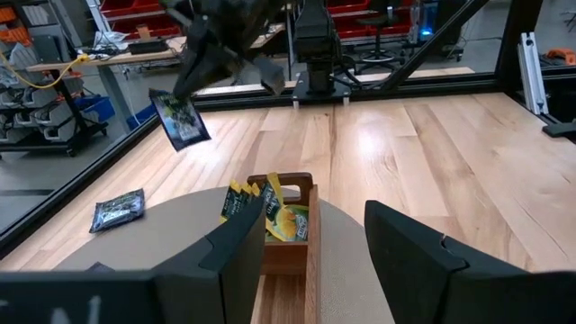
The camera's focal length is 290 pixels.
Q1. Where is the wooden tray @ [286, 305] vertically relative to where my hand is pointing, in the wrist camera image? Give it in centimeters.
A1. 14.0 cm down

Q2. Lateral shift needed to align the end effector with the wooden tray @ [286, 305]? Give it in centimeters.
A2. 1.4 cm to the left

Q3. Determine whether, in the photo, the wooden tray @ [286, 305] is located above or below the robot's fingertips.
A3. below

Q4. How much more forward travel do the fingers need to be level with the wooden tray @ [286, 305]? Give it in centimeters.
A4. 9.4 cm

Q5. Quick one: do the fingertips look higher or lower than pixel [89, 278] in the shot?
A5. higher

